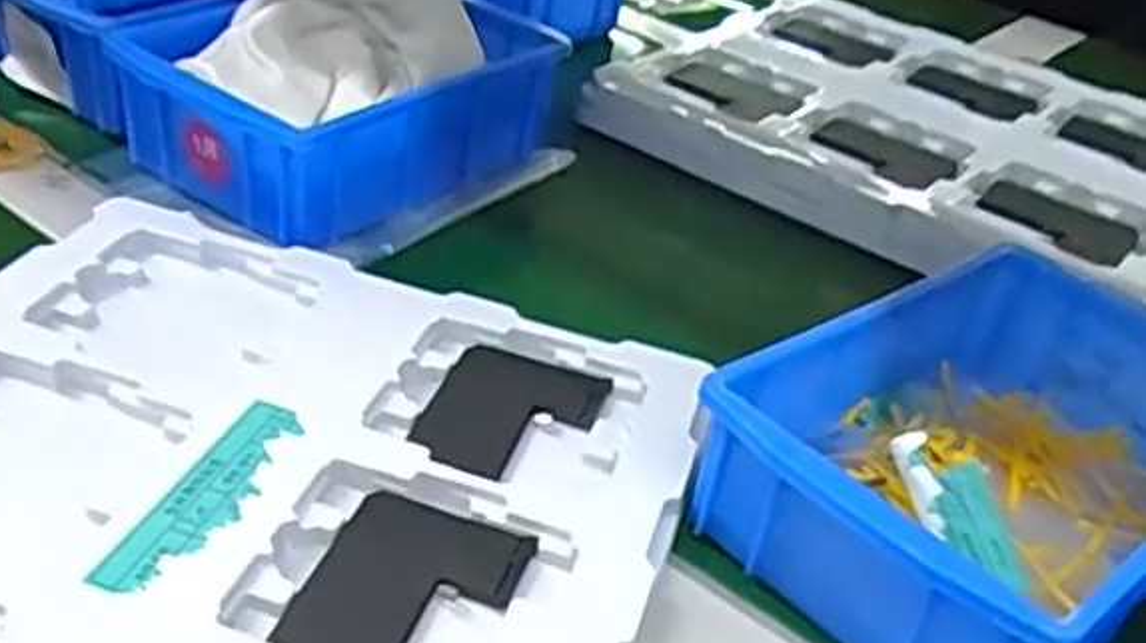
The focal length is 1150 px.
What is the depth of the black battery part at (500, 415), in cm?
43.6
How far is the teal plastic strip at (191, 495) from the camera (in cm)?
37.4
